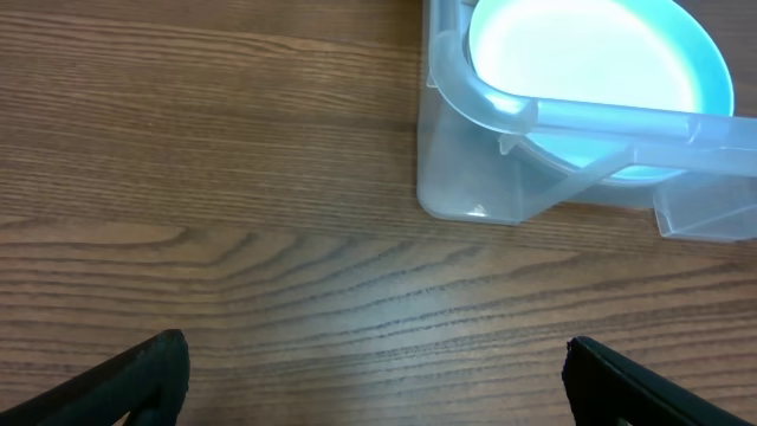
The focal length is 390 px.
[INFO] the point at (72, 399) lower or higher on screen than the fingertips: lower
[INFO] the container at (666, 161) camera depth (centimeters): 13.9
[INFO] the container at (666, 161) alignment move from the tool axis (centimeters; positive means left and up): (-10.6, +2.8)
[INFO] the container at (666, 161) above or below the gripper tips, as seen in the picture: above
